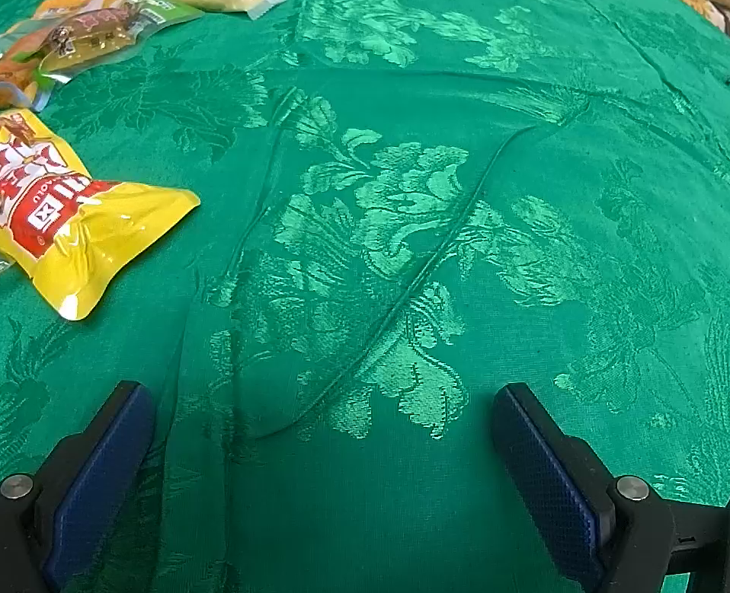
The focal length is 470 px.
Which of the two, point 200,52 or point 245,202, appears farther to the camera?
point 200,52

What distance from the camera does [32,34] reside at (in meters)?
0.212

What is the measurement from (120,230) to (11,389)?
0.063m

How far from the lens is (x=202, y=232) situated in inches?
5.96

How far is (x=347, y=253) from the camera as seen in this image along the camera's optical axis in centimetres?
15.0

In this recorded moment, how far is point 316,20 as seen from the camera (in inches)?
9.85

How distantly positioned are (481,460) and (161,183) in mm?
146

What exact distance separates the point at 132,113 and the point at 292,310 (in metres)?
0.136

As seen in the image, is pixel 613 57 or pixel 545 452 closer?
pixel 545 452

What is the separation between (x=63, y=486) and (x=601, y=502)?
0.315 feet

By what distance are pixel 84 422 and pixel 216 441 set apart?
3.9 cm

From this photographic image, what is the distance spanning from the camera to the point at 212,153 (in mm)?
175

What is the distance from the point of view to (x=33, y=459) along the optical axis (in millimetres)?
102

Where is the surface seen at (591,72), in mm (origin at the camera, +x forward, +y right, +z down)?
(242, 143, -133)

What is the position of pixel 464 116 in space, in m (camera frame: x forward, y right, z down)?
(0.198, 0.046, -0.080)

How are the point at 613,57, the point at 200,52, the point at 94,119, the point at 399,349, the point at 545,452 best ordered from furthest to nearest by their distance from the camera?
the point at 613,57, the point at 200,52, the point at 94,119, the point at 399,349, the point at 545,452

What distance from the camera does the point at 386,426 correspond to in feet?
0.394

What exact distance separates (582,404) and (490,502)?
0.041 meters

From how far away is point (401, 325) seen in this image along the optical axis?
137mm

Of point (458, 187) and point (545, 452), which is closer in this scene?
point (545, 452)

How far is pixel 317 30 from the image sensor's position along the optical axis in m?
0.242

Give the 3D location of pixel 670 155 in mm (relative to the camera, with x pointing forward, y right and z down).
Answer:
(200, 162, -69)

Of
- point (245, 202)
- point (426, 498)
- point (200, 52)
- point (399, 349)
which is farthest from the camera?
point (200, 52)
